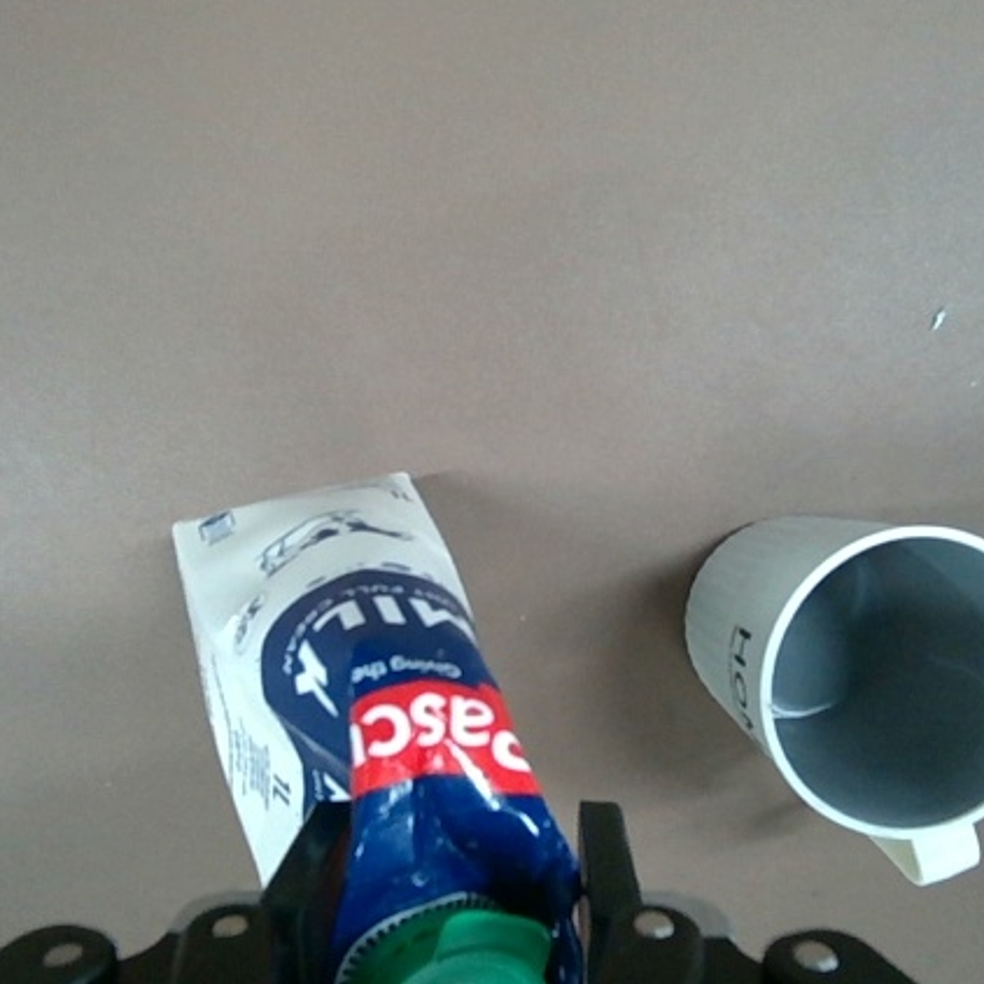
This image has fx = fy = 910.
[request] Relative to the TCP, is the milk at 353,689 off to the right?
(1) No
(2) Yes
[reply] (1) No
